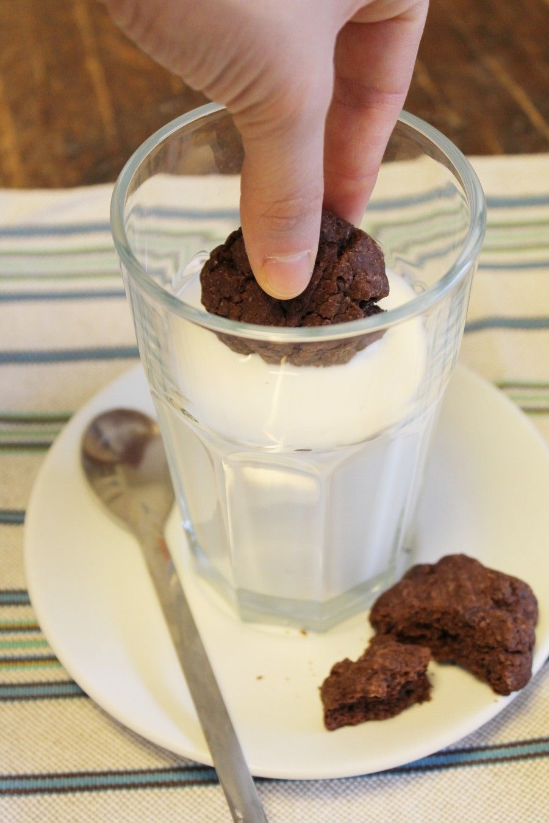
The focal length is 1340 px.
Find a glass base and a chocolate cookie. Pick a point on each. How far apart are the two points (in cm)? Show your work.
Glass base: at (293, 606), depth ≈ 37.5 cm
Chocolate cookie: at (315, 306), depth ≈ 31.6 cm
Difference across the image ≈ 7.9 cm
Depth difference = 37.5 − 31.6 = 5.9 cm
Distance = √(difference across the image² + depth difference²) = √(7.9² + 5.9²) = 9.9 cm
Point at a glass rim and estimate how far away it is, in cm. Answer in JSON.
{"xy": [304, 333], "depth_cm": 29.5}
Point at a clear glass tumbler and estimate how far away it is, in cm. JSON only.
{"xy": [308, 392], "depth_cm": 31.8}
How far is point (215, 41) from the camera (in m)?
0.248
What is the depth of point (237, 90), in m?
0.256
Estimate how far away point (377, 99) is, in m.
0.329
